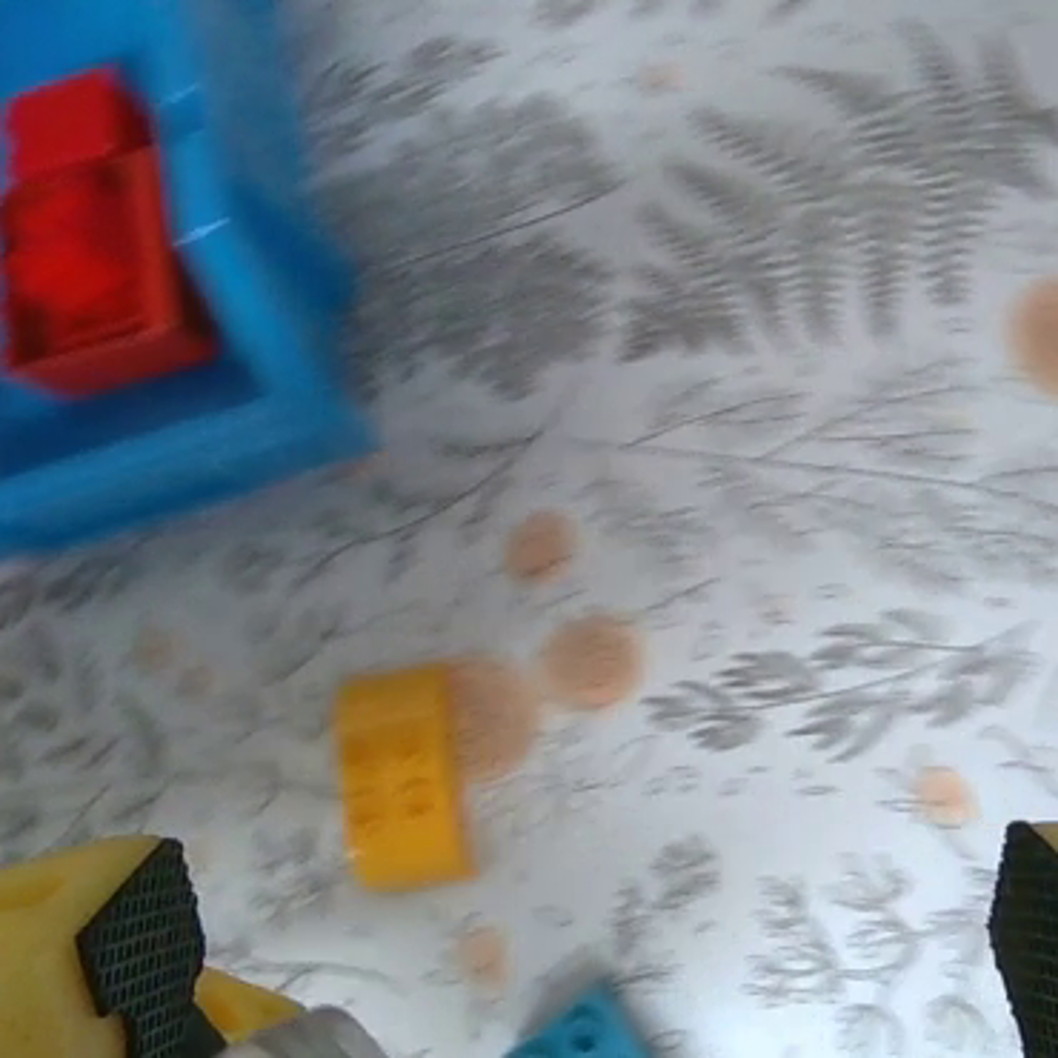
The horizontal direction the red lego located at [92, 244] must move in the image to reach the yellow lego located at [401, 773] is right.
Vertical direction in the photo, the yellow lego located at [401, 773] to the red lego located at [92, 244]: up.
